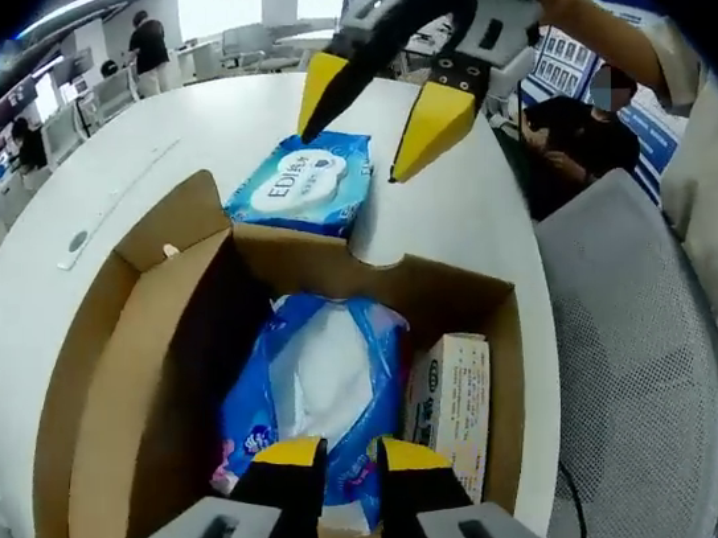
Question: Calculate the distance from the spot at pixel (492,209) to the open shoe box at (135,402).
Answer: ~37.4 centimeters

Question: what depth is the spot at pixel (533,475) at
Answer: ~13.9 centimeters

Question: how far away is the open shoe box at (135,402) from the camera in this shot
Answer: ~8.3 centimeters

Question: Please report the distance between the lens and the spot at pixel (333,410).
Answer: ~12.4 centimeters

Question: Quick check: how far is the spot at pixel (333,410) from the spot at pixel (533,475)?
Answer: ~17.4 centimeters

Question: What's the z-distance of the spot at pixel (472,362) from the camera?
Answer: ~12.9 centimeters

